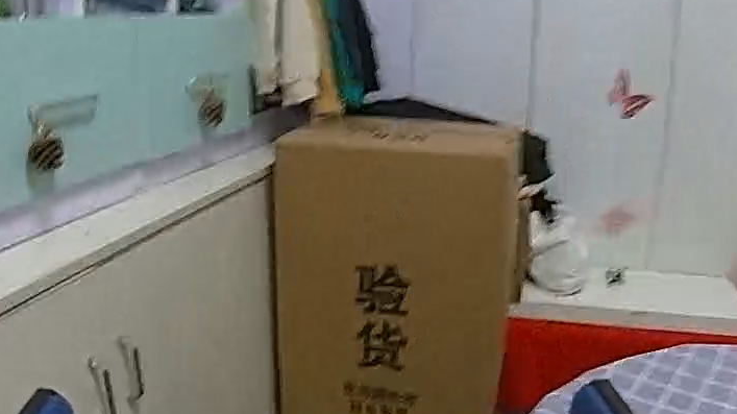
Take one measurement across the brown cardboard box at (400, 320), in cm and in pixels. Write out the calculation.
Actual span ~ 44.4 cm
Edge pixels: (278, 318), (504, 323)
Span in pixels = sqrt((504 - 278)**2 + (323 - 318)**2) = 226 px
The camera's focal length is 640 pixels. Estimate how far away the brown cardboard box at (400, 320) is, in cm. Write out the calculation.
Distance from the camera = focal length * actual span / span in pixels = 640 * 44.4 / 226 = 125.7 cm
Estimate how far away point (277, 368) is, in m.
1.379
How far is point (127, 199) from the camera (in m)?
0.990
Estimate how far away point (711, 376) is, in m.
0.564
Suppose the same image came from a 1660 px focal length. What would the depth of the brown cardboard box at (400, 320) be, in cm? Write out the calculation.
Distance from the camera = focal length * actual span / span in pixels = 1660 * 44.4 / 226 = 326.1 cm
